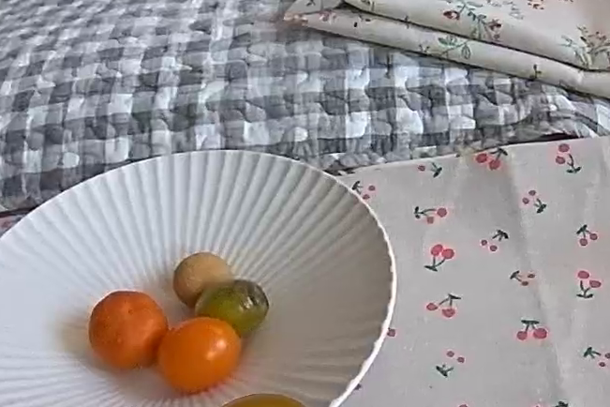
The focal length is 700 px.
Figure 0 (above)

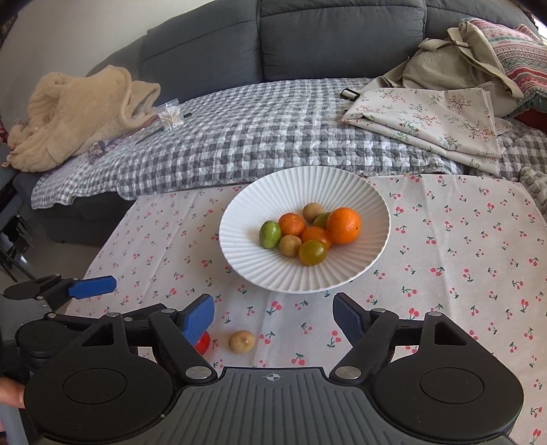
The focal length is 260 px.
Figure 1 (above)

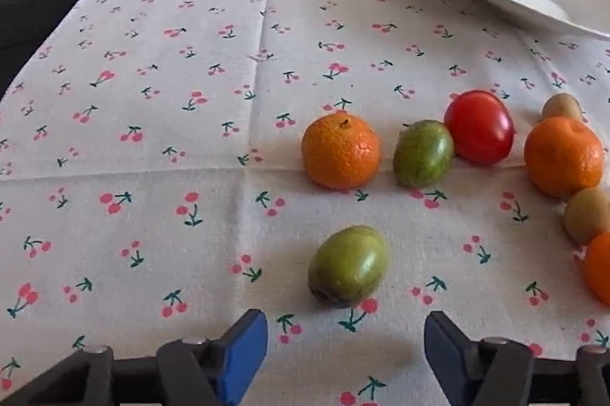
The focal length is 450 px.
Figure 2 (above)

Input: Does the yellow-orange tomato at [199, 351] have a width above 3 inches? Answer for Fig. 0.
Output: No
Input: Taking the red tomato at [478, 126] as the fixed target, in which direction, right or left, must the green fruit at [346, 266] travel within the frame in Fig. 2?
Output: right
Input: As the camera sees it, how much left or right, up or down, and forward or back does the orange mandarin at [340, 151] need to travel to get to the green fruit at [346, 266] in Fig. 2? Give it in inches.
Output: right by 0.1, down by 1.8, back by 1.3
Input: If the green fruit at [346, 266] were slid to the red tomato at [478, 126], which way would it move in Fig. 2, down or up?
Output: up
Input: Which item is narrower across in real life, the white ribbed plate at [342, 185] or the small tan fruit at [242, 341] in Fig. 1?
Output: small tan fruit
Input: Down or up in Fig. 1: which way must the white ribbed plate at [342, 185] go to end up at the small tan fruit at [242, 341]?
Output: down
